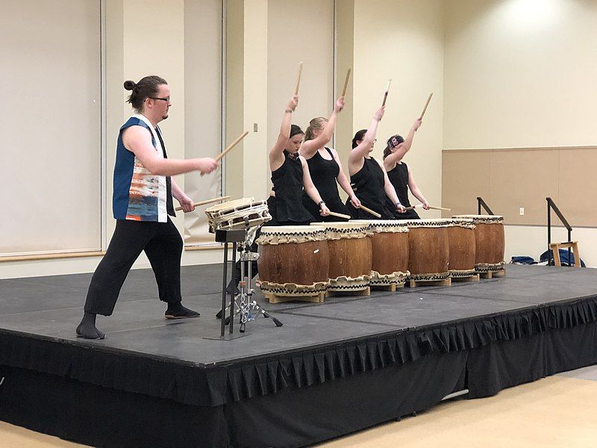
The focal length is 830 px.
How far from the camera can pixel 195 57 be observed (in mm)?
9188

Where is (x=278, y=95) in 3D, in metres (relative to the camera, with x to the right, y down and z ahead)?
(-0.24, -1.58, 10.16)

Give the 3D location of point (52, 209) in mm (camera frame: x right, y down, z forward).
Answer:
(-2362, -140, 7949)

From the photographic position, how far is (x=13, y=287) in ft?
20.3

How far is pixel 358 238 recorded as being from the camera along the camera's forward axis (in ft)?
18.4

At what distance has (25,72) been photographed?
765 cm

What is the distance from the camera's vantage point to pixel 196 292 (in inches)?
236

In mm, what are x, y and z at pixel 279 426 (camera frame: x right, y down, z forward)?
(-82, 876, 3578)

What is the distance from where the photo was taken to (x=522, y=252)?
11.4 m

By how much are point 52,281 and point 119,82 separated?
94.4 inches

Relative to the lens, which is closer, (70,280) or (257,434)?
(257,434)

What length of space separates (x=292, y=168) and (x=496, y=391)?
81.3 inches

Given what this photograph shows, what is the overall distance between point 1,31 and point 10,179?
1330 mm

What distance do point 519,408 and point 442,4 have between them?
346 inches

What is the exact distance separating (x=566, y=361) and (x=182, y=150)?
471 cm

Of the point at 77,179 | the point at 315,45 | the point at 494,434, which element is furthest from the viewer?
the point at 315,45

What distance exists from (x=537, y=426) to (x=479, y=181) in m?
8.06

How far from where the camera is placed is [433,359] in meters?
4.38

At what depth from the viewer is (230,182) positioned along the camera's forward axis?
950 centimetres

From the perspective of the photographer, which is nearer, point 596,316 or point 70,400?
point 70,400

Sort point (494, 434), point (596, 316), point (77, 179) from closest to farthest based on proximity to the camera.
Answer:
point (494, 434)
point (596, 316)
point (77, 179)

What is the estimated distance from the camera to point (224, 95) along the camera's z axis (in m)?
9.51

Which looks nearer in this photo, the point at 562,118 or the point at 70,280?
the point at 70,280
